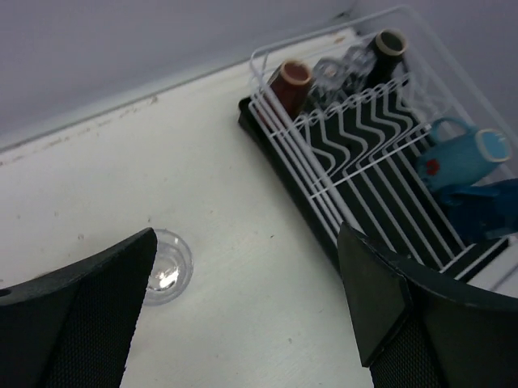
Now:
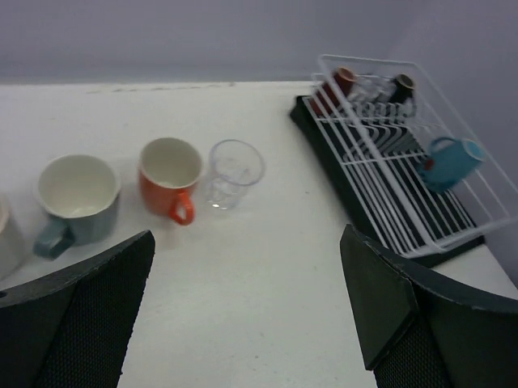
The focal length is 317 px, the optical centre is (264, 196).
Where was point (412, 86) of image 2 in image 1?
[401, 48]
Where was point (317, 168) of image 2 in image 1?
[282, 197]
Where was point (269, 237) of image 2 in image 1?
[227, 320]
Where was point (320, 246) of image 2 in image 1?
[293, 311]
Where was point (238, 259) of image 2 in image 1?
[189, 365]
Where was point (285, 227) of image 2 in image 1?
[245, 300]
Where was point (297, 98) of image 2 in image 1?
[240, 104]
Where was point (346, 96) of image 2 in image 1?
[302, 101]
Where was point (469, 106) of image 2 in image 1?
[489, 51]
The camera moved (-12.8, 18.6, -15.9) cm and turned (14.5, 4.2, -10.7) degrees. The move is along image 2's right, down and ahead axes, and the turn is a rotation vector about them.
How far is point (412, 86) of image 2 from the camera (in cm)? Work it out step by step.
Same point in image 1: (401, 48)
Lens distortion: small
With the camera's turn undone = (401, 48) rotated by (-14.5, -4.2, 10.7) degrees = (381, 162)
Shift in y = 162 - 86 = 76 px
Pixels from centre = 162 - 196 = -34 px
Depth = (focal length * move down - pixels from centre * move ahead) / shift = (317 * 18.6 - (-34) * (-15.9)) / 76 = (5896.2 - 540.6) / 76 = 5355.6 / 76 = 70.5 cm
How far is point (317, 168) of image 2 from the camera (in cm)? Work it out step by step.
Same point in image 1: (282, 197)
Lens distortion: small
With the camera's turn undone = (282, 197) rotated by (-14.5, -4.2, 10.7) degrees = (251, 280)
Shift in y = 280 - 168 = 112 px
Pixels from centre = 280 - 196 = 84 px
Depth = (focal length * move down - pixels from centre * move ahead) / shift = (317 * 18.6 - 84 * (-15.9)) / 112 = (5896.2 - (-1335.6)) / 112 = 7231.8 / 112 = 64.6 cm
